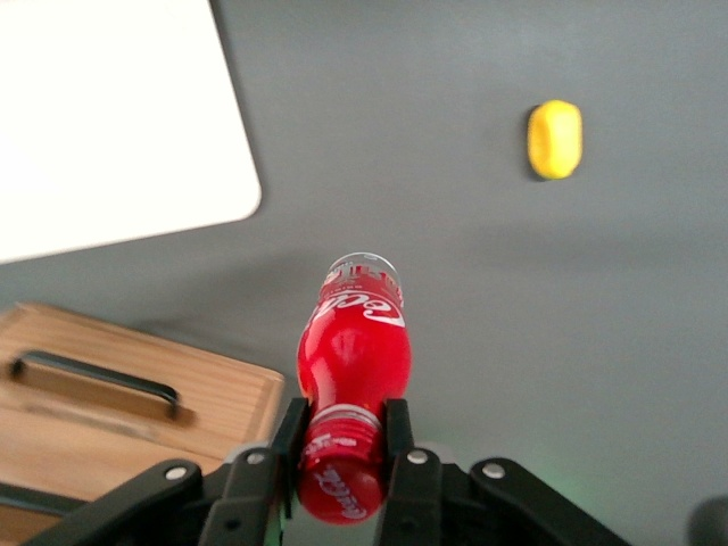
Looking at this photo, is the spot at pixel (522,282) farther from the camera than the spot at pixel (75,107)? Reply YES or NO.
YES.
